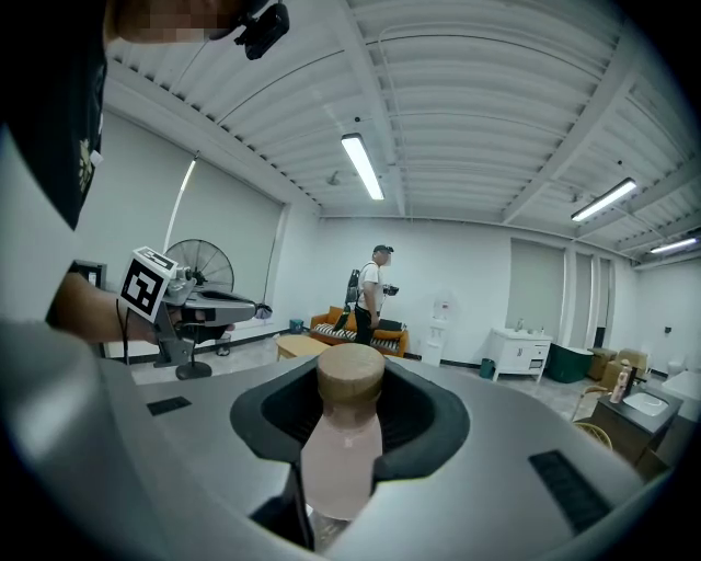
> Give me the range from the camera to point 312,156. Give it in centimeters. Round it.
It's 202cm away.
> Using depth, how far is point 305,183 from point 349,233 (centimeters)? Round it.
Roughly 140cm in a straight line.
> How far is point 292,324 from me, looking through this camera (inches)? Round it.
I'd say 133in.
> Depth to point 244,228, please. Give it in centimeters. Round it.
It's roughly 243cm from the lens.
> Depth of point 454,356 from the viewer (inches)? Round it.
The camera is 101in from point 454,356.
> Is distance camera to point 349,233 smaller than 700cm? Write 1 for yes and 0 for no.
1
